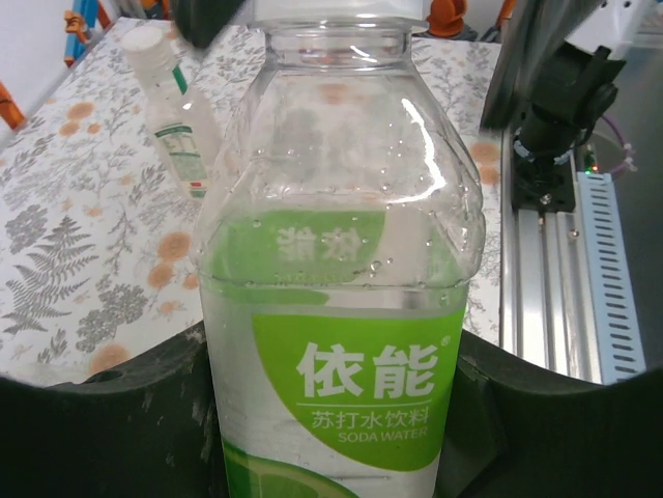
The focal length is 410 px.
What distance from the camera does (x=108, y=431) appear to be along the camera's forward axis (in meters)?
0.052

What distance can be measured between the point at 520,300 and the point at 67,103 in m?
0.715

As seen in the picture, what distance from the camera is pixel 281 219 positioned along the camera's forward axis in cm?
6.4

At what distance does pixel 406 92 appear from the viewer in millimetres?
69

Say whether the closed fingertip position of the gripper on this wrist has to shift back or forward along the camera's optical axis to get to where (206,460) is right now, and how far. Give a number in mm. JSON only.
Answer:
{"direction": "back", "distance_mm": 61}

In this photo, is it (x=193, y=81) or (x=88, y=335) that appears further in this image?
(x=193, y=81)

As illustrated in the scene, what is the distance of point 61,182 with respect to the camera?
549 millimetres

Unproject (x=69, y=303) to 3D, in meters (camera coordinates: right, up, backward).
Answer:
(-0.288, -0.060, -0.449)

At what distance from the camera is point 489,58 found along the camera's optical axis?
0.639 metres

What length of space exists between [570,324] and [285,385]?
0.419 metres

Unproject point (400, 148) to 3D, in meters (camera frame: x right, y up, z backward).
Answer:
(0.012, 0.016, -0.066)

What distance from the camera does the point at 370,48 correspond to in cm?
6.7

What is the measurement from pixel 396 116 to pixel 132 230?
499 millimetres

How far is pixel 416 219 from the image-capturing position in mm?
65

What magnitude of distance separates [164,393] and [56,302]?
1.554 feet

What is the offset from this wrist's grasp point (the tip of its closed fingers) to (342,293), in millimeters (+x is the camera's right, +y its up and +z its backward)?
(1, 12, 83)

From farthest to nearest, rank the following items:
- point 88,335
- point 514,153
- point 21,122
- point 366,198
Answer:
1. point 21,122
2. point 514,153
3. point 88,335
4. point 366,198

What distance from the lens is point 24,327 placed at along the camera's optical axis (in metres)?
0.437

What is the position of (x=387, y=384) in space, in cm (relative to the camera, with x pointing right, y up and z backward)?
(1.1, -2.4, -7.1)

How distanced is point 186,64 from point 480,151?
495 millimetres

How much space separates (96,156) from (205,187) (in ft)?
0.692

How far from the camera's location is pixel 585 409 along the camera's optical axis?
0.043 meters

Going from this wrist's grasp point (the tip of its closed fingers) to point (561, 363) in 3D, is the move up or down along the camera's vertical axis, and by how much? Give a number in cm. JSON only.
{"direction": "down", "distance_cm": 9.0}

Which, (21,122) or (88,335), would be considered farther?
(21,122)

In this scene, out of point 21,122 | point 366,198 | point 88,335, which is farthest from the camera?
point 21,122

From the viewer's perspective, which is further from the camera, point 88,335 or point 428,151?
point 88,335

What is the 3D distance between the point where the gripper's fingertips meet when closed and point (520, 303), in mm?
336
